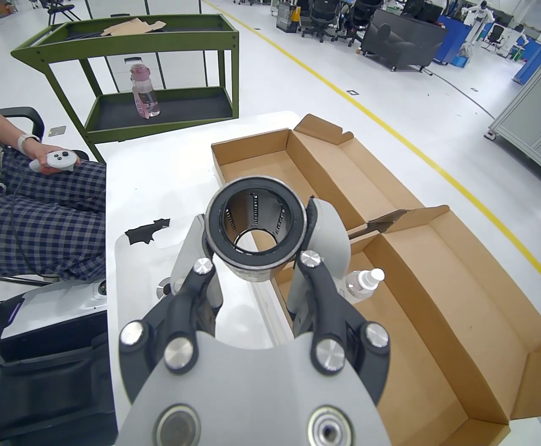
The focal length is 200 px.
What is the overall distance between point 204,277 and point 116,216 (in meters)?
0.45

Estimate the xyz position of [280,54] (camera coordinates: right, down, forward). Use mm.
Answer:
(279, -2367, 2859)

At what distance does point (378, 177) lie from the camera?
0.55 meters

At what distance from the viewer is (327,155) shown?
1.683 ft

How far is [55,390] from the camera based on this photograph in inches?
17.79

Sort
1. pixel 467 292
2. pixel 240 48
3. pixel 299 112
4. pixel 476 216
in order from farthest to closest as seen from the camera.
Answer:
pixel 240 48 > pixel 299 112 > pixel 476 216 > pixel 467 292

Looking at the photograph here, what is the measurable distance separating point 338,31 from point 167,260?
16.585ft

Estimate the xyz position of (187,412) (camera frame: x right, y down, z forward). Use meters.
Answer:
(-0.018, 0.047, 0.045)

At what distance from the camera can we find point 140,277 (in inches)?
14.16

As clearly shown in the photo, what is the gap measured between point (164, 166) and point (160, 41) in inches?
18.27

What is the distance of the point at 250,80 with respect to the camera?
2.26 meters

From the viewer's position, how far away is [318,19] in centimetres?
326.7

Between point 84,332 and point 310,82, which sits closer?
point 84,332

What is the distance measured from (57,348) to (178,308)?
2.672ft

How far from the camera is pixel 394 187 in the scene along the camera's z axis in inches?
20.71

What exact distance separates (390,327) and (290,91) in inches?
95.95

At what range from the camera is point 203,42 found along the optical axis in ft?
2.16

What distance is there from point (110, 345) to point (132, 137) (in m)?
0.80

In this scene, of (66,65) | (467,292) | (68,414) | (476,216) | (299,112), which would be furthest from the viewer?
(66,65)

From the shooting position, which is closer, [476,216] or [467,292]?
[467,292]

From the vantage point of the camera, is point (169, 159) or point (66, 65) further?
point (66, 65)

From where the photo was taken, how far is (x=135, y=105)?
0.91 m

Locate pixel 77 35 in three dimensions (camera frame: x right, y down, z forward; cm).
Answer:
(-73.6, -72.4, 72.4)
